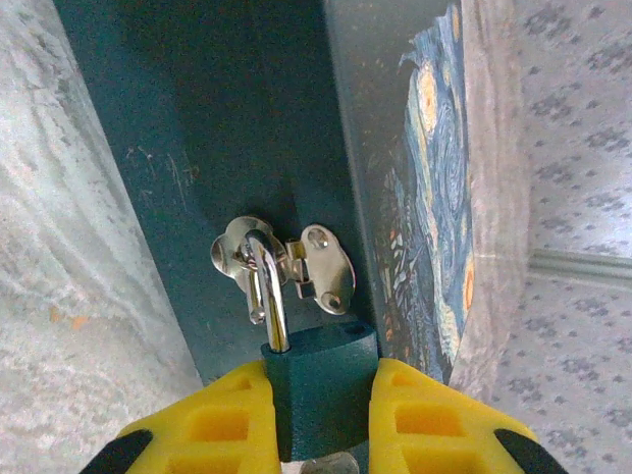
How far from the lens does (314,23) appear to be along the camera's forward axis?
69 mm

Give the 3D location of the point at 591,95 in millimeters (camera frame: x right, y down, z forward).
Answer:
(353, -181, 502)

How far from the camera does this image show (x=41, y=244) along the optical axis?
120 mm

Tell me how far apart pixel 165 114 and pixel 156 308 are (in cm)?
8.0

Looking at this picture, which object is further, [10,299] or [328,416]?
[10,299]

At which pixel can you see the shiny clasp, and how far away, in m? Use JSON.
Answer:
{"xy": [296, 258], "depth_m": 0.089}

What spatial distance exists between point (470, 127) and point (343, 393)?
0.38 metres

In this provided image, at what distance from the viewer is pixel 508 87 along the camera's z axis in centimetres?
47.8

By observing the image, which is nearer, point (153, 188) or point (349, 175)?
point (349, 175)

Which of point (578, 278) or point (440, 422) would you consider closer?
point (440, 422)

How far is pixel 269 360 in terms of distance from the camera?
0.08 meters

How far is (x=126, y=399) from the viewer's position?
146mm

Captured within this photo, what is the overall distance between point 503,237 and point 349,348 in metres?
0.51

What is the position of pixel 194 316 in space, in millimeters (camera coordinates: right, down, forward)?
(-42, 27, 137)

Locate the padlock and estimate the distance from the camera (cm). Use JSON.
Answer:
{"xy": [319, 349], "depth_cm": 7.9}

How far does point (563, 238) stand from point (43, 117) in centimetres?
77.5

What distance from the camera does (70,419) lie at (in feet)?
0.43

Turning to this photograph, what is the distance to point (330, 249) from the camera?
3.35 inches

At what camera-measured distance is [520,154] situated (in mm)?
561
